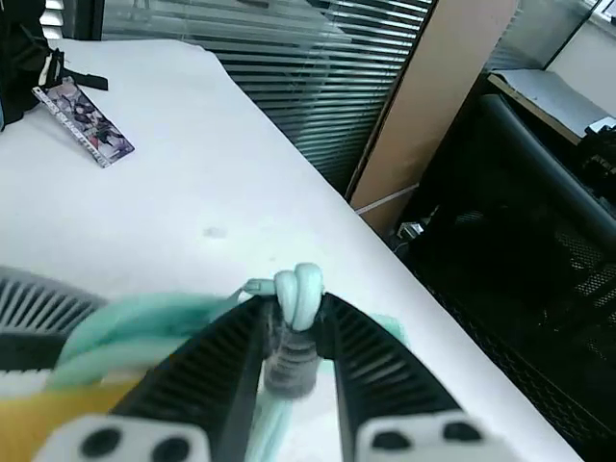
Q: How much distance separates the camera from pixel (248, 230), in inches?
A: roughly 20.4 in
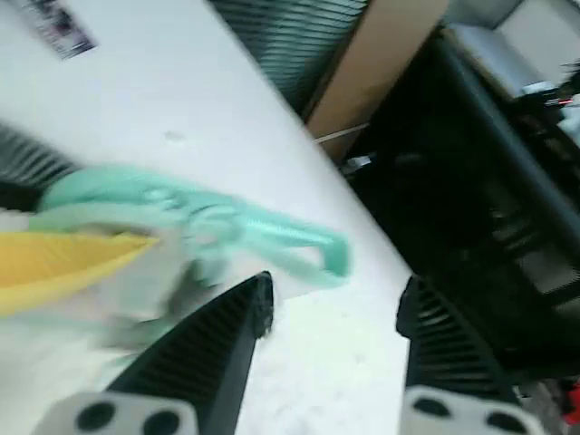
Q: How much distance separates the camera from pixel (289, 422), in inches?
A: roughly 14.2 in
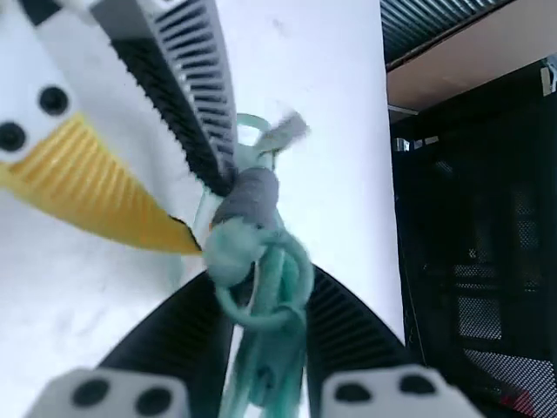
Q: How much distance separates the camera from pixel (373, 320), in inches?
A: roughly 3.8 in
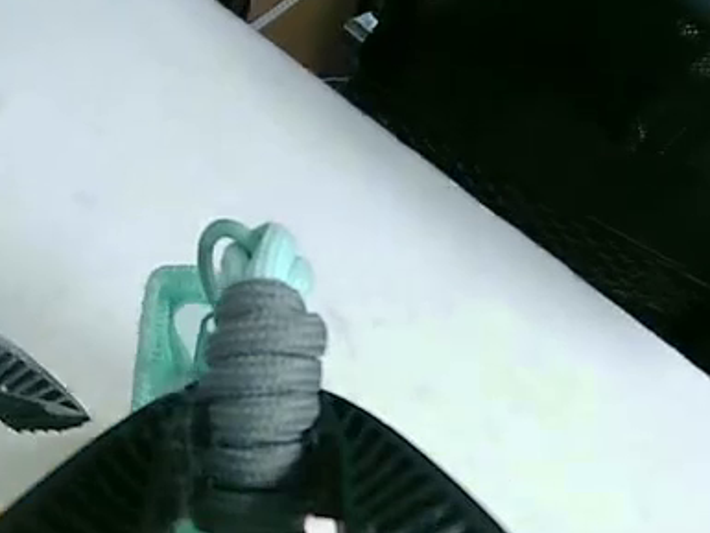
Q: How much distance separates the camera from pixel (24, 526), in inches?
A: roughly 3.7 in
